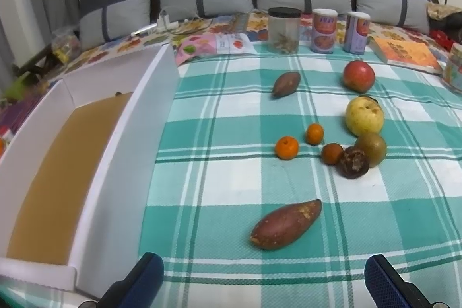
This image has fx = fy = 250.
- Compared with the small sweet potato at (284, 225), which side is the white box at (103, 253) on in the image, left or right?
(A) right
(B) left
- (B)
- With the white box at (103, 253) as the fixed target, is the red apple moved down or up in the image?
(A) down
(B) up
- (A)
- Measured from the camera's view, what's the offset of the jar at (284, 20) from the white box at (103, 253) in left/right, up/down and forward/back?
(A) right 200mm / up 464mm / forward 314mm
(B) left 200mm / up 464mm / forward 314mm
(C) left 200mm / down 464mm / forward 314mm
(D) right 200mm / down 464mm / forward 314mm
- (A)
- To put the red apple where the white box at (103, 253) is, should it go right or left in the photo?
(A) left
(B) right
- (A)
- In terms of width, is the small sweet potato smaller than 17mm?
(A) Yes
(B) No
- (B)
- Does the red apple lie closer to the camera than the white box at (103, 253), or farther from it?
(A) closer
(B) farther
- (B)
